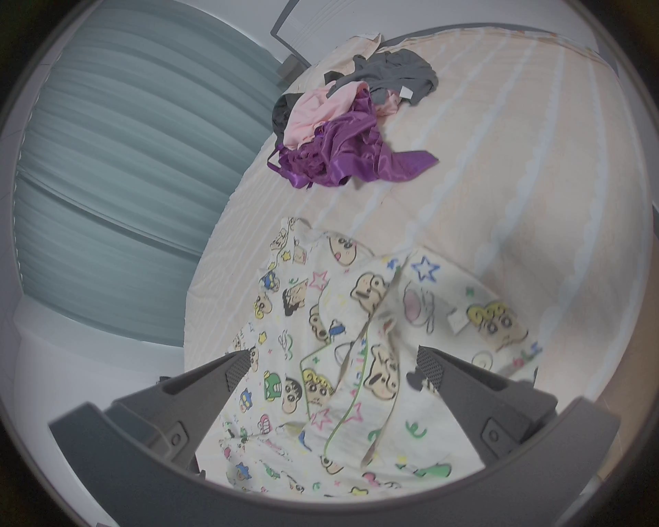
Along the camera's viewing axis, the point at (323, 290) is 20.9 cm out.
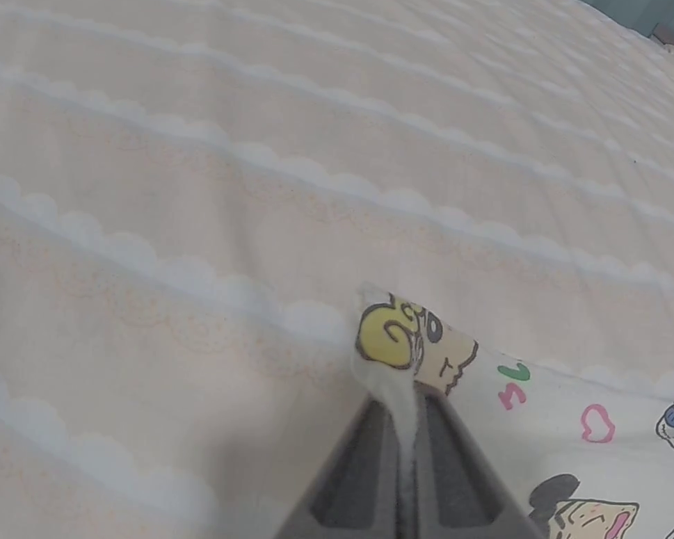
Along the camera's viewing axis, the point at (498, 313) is 16.4 cm out.
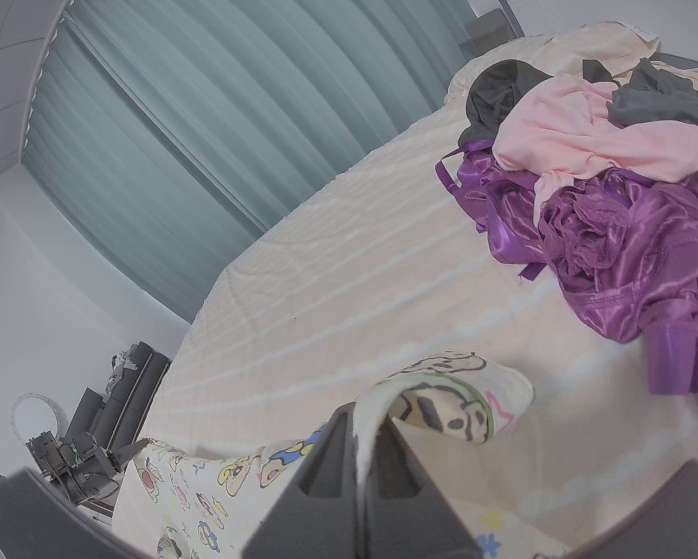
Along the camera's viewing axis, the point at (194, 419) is 43.4 cm out.
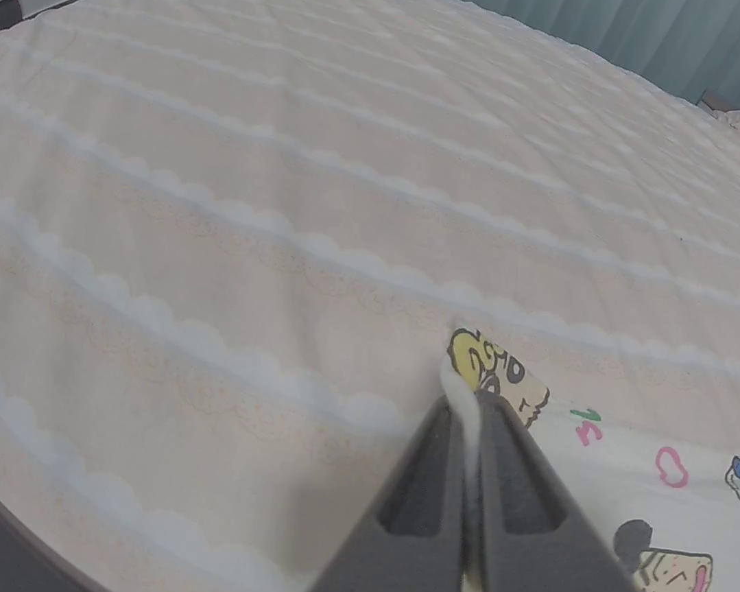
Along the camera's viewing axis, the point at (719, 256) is 25.8 cm out.
